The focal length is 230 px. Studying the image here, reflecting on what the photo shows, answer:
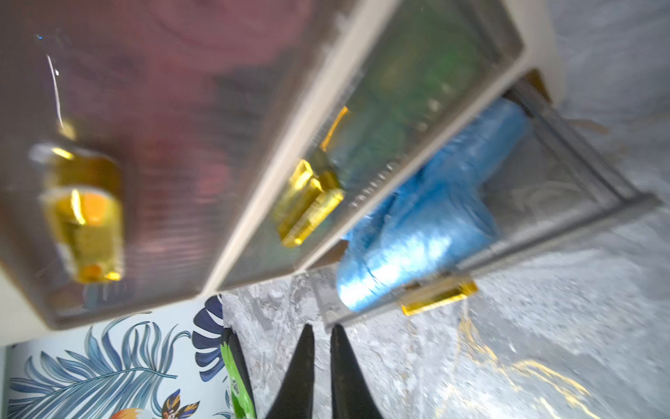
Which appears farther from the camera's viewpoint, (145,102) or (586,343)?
(586,343)

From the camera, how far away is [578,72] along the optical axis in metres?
0.13

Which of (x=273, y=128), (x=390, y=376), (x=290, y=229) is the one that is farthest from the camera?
(x=390, y=376)

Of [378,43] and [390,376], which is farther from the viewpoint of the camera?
[390,376]

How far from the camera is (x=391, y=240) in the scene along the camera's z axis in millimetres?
136

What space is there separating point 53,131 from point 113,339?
27.23 inches

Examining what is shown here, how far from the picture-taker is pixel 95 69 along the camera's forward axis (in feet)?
0.18

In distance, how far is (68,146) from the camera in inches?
2.55

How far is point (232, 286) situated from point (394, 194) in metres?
0.12

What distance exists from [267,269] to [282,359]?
29.6cm

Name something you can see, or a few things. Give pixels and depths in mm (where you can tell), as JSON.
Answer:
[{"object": "blue rolls", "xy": [416, 225], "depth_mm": 127}, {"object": "bottom drawer", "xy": [616, 189]}, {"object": "top drawer", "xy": [144, 126], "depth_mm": 72}]

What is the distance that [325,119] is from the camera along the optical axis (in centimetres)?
9.1

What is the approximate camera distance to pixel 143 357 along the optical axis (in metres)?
0.56

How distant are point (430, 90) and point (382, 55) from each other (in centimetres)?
2.7

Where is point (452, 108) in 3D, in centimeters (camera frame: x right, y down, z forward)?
(5.8, -4.1, 10.6)

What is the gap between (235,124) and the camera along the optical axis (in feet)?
0.28

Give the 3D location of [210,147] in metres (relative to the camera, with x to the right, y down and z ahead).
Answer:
(-0.042, -0.020, 0.086)

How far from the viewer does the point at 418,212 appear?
0.419ft
